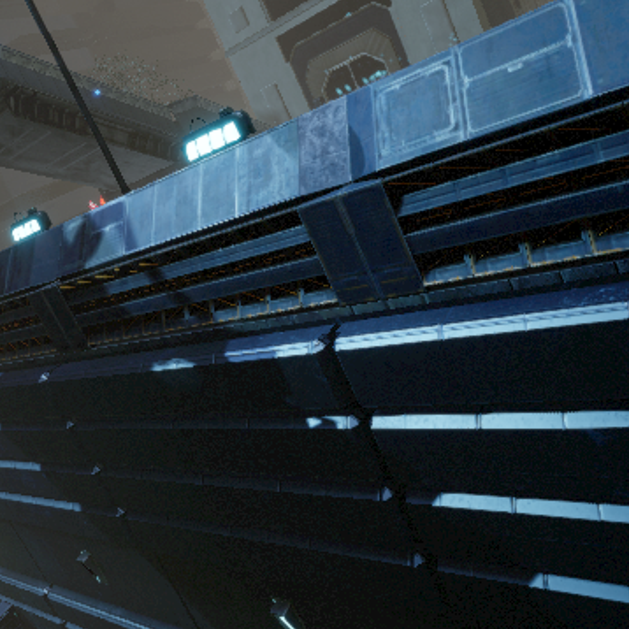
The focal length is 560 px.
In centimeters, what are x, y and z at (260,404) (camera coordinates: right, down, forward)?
(-64, 102, 687)

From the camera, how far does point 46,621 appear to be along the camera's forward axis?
1623 cm

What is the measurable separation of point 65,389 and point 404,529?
573cm

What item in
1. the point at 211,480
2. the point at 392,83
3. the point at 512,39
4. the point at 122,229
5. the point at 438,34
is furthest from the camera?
the point at 438,34

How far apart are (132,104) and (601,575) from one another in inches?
670

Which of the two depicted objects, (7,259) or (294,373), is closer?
(294,373)

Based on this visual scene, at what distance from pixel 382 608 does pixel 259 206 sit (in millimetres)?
5547

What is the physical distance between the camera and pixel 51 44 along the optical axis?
982cm

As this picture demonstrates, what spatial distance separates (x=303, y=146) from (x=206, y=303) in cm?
270

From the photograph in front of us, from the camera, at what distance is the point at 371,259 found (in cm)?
553

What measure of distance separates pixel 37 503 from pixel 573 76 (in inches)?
503

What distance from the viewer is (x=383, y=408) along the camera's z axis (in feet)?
19.7

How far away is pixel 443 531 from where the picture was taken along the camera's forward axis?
636 centimetres

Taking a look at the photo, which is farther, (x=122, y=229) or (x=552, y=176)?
(x=122, y=229)

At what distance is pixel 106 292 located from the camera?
26.8 ft

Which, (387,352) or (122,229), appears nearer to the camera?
(387,352)

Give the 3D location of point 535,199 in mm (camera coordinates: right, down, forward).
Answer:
(1811, -965, 4590)

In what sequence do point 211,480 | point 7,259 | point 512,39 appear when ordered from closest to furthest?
point 512,39 → point 211,480 → point 7,259

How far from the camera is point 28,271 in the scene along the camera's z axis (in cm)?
947

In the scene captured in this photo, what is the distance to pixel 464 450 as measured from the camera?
5626 millimetres

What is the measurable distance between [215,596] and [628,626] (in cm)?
694

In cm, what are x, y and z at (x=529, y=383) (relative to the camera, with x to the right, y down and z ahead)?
(178, 54, 488)

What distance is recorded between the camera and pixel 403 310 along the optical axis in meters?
5.66
